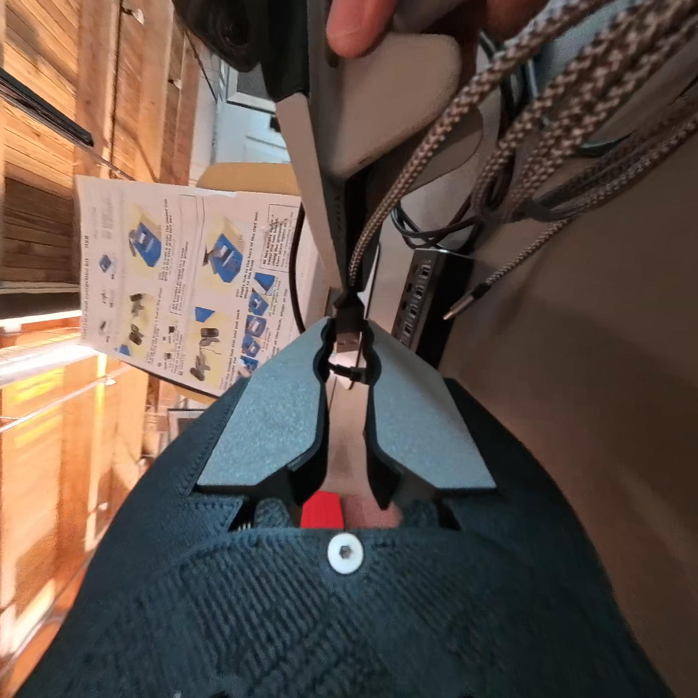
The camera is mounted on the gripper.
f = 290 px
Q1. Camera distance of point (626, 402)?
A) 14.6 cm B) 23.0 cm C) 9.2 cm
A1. C

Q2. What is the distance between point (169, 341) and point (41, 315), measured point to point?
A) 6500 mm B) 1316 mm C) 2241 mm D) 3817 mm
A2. C

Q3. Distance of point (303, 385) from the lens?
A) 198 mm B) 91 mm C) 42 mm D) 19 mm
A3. B

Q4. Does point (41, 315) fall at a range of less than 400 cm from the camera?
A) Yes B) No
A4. A

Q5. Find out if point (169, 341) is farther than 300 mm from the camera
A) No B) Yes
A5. B

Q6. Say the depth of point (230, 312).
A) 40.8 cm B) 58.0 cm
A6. A

